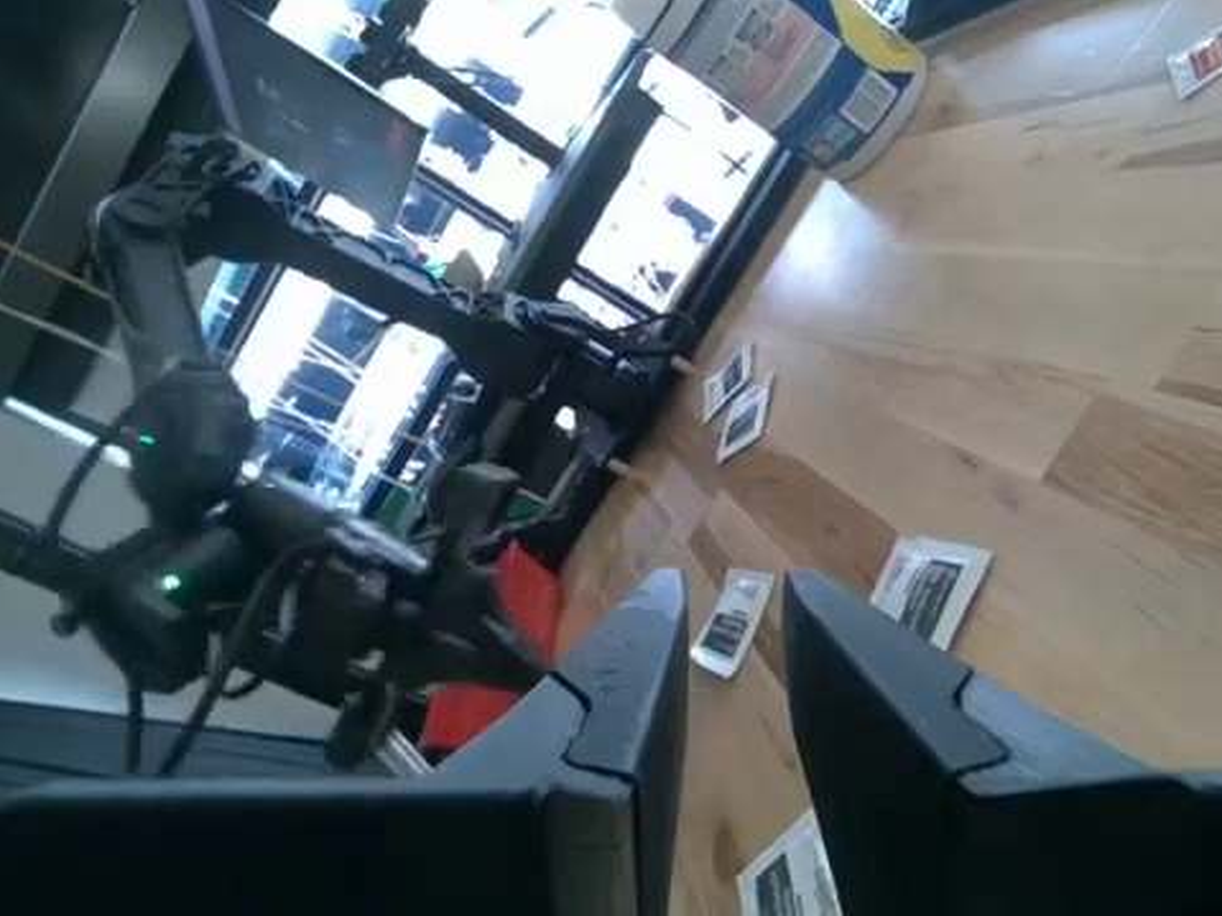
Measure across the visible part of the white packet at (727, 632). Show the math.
Actual size ≈ 5.7 cm
Edges: (709, 670), (757, 572)
Size in the image = √((757 - 709)² + (670 - 572)²) = 109 px
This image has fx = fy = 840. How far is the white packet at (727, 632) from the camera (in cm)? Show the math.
Distance from the camera = focal length × actual size / size in the image = 840 × 5.7 / 109 = 43.9 cm
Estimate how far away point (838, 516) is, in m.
0.401
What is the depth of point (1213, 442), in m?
0.243
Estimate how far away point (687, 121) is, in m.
3.015
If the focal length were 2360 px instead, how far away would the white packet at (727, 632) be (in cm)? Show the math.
Distance from the camera = focal length × actual size / size in the image = 2360 × 5.7 / 109 = 123.4 cm
